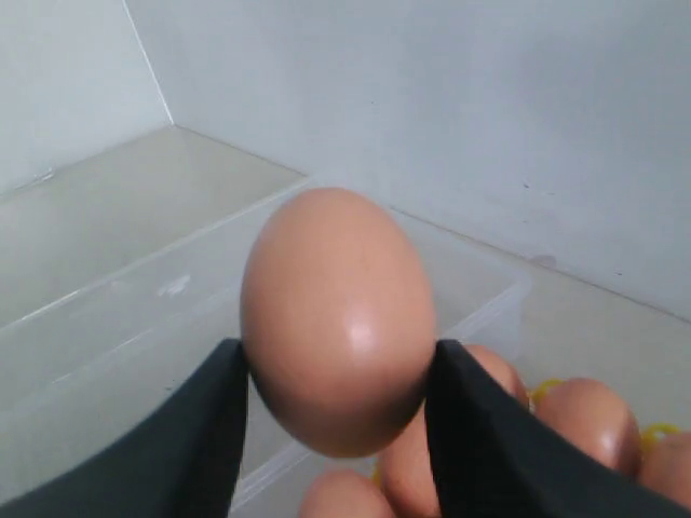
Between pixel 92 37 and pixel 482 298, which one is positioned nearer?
pixel 482 298

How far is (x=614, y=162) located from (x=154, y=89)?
86.6 centimetres

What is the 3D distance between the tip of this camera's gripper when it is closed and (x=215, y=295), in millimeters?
369

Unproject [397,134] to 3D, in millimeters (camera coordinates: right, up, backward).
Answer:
(49, 92, -479)

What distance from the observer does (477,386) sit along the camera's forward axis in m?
0.10

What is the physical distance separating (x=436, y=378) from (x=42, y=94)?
96.4cm

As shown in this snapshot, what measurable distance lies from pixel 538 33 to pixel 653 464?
0.24 m

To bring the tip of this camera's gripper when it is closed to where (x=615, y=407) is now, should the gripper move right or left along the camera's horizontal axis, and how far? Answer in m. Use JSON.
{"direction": "right", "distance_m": 0.113}

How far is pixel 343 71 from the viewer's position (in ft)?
1.64

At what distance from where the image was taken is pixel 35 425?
14.87 inches

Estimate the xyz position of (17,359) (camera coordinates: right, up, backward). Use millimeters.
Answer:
(-247, -93, -408)

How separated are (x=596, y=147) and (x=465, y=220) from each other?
0.15 m

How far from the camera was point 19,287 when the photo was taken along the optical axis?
1.868 ft

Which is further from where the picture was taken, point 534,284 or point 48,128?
point 48,128

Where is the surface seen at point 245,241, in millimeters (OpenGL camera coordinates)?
(-92, -4, -496)

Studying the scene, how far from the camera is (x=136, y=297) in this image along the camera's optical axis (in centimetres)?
44.3

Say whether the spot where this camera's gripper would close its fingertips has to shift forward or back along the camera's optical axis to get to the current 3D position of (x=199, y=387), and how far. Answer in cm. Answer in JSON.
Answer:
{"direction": "back", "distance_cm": 2.5}

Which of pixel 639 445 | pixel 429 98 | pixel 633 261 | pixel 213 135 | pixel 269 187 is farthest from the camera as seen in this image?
pixel 213 135

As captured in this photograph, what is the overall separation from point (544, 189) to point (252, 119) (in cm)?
44.8

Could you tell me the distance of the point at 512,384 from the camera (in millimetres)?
249

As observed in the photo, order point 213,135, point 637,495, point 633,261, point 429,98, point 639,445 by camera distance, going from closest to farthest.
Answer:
1. point 637,495
2. point 639,445
3. point 633,261
4. point 429,98
5. point 213,135

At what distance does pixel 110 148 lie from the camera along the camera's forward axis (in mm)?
969

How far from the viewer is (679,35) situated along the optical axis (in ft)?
0.86

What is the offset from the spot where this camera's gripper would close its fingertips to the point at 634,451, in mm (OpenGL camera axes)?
(117, -55, -96)

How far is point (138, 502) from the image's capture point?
0.06m

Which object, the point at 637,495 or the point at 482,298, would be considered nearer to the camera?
the point at 637,495

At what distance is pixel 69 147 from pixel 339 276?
0.97 meters
